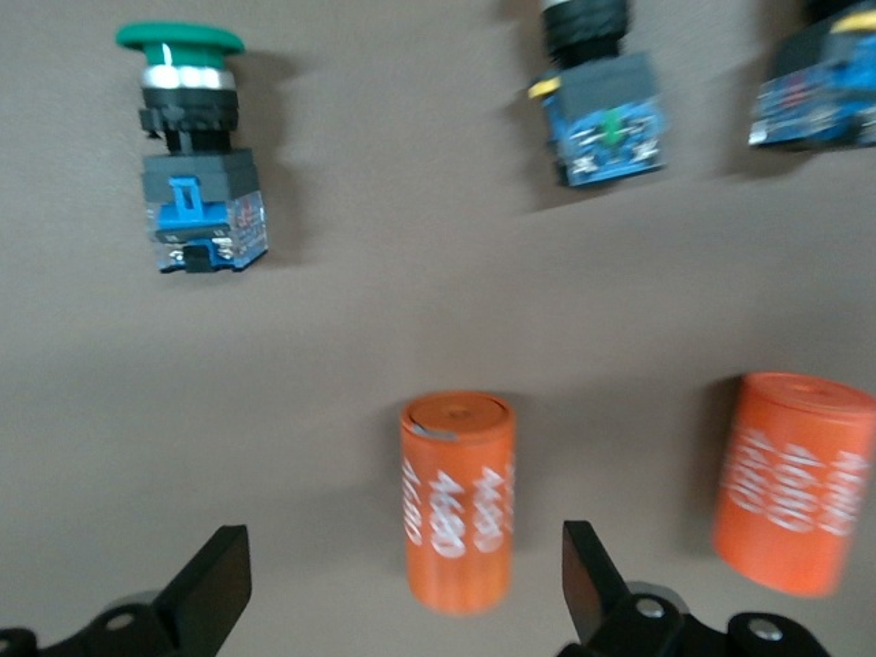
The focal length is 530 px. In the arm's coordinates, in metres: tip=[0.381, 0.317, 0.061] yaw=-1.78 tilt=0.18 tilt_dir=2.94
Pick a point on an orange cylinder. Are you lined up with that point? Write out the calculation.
Orange cylinder: pixel (457, 434)
Spot straight below the gripper: (414, 474)
Offset right in the image ~ 0.017 m
Offset up in the image ~ 0.017 m
Image right, in the arm's axes = (cos(yaw), sin(yaw)) = (cos(-1.78), sin(-1.78)) = (-0.208, -0.978)
Image up, in the arm's axes = (-sin(yaw), cos(yaw)) = (0.978, -0.208)
Move = offset right * image right + offset up * image up = 0.017 * (-0.208, -0.978) + 0.017 * (0.978, -0.208) = (0.013, -0.020) m
Target = tip + move = (0.381, 0.317) + (0.013, -0.020) = (0.394, 0.297) m
Length of the move = sqrt(0.013**2 + (-0.020)**2) = 0.024 m
Lined up (within 0.02 m)? 0.024 >= 0.02, so no
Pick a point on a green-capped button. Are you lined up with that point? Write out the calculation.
Green-capped button: pixel (174, 44)
Spot straight below the gripper: (414, 474)
Offset right in the image ~ -0.068 m
Offset up in the image ~ 0.148 m
Image right, in the arm's axes = (cos(yaw), sin(yaw)) = (cos(-1.78), sin(-1.78)) = (-0.208, -0.978)
Image up, in the arm's axes = (-sin(yaw), cos(yaw)) = (0.978, -0.208)
Move = offset right * image right + offset up * image up = -0.068 * (-0.208, -0.978) + 0.148 * (0.978, -0.208) = (0.159, 0.036) m
Target = tip + move = (0.381, 0.317) + (0.159, 0.036) = (0.540, 0.353) m
Length of the move = sqrt(0.159**2 + 0.036**2) = 0.163 m
Lined up (within 0.02 m)? 0.163 >= 0.02, so no
